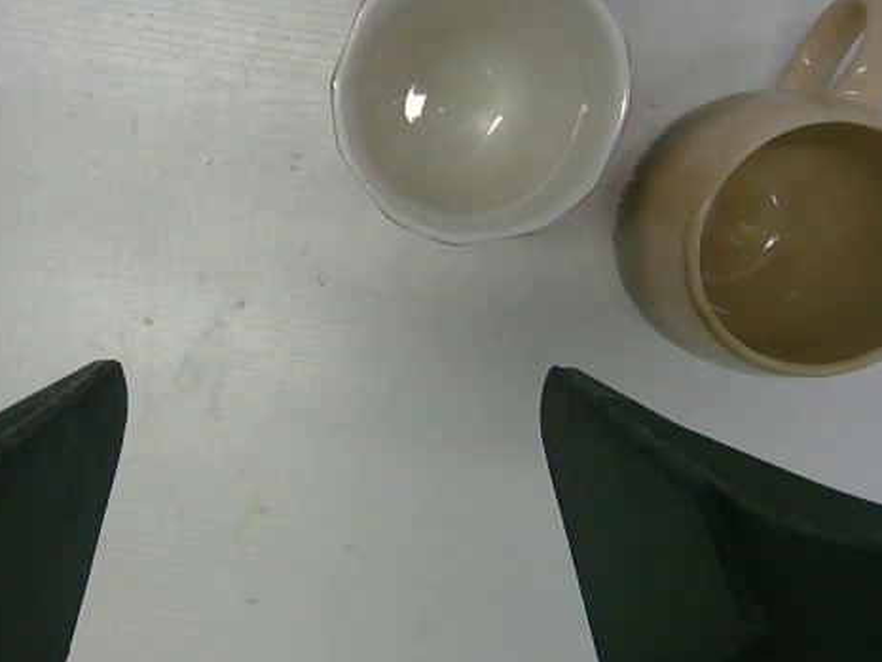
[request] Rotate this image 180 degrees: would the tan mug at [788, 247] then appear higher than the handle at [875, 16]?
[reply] yes
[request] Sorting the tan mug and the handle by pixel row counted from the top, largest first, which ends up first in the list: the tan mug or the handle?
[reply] the tan mug
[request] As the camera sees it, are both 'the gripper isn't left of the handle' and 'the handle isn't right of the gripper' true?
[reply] no
